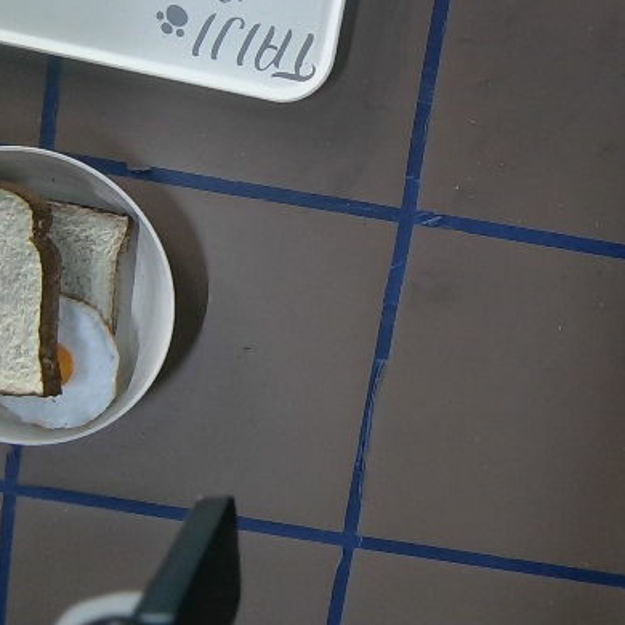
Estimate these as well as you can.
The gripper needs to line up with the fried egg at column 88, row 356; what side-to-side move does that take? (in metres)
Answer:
0.222 m to the left.
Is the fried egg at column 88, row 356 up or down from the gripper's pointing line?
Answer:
Down.
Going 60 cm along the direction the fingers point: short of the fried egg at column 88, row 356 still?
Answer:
No.
